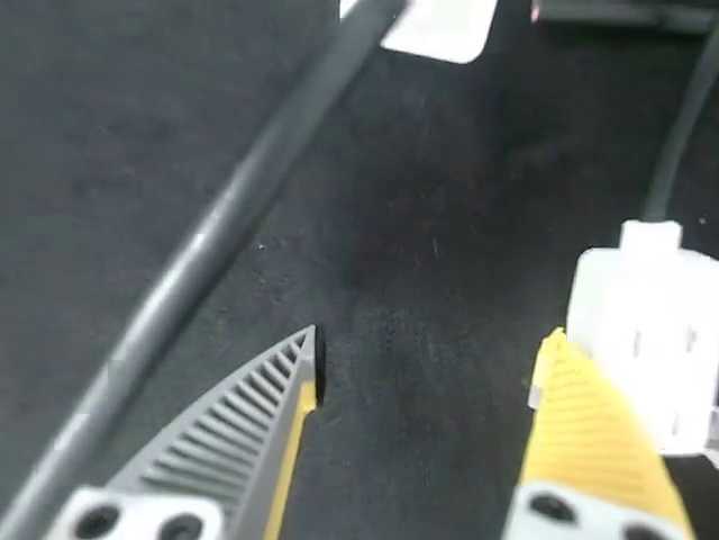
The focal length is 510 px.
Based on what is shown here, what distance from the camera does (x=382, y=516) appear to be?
6.22 inches

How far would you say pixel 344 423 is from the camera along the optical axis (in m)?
0.149

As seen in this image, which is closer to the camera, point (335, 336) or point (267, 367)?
point (267, 367)

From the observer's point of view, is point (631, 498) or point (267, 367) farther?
point (267, 367)

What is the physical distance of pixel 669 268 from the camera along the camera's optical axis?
10.4cm

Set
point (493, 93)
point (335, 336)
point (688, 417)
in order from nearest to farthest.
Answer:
point (688, 417) < point (493, 93) < point (335, 336)

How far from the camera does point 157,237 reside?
13.5 cm

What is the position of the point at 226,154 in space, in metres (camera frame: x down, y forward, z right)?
(-0.027, 0.128, -0.030)

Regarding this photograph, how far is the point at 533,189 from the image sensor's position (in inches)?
4.98

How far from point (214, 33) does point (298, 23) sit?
0.020 meters

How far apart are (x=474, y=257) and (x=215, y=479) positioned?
0.082 meters

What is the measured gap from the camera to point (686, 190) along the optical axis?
0.124 m

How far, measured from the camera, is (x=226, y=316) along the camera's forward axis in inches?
5.54

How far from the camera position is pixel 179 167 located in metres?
0.129

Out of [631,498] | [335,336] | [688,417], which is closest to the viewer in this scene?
[631,498]

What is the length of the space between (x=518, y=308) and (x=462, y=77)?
61 millimetres

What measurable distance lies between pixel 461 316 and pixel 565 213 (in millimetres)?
37

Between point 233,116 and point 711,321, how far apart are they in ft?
0.369

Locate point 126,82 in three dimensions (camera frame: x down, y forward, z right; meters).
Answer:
(-0.044, 0.124, -0.053)

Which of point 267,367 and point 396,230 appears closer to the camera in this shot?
point 267,367

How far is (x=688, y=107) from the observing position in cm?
11.9

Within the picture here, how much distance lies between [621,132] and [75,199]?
0.448 feet

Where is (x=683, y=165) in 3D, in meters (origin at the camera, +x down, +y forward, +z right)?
(-0.023, 0.123, 0.081)
